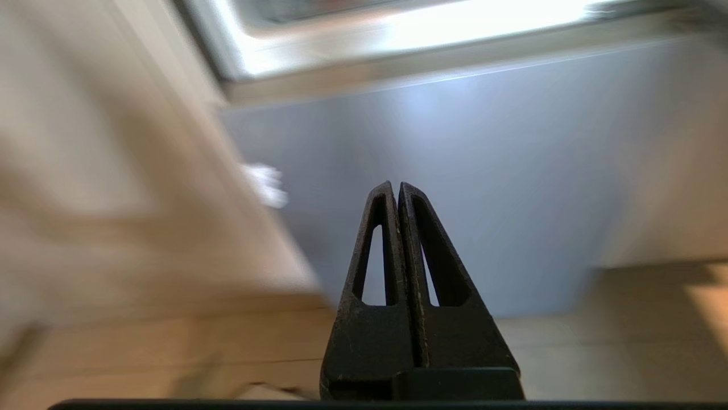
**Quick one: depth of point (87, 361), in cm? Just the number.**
116.9

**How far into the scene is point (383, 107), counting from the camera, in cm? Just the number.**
44.6

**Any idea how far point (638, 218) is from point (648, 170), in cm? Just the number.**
28.4

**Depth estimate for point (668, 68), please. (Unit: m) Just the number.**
0.408

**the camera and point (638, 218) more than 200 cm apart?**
No.

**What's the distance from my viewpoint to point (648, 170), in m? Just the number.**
0.539

